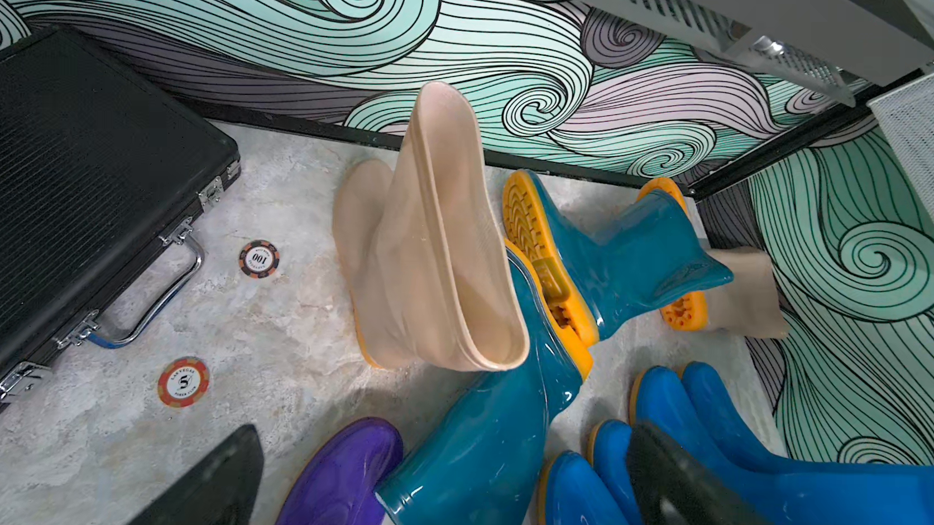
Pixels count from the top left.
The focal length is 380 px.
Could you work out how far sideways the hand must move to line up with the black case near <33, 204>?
left by 0.344 metres
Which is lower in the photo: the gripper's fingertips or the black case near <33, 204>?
the gripper's fingertips
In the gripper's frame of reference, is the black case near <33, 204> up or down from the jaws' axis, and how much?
down by 0.041 metres
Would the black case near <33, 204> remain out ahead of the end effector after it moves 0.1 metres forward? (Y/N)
Y
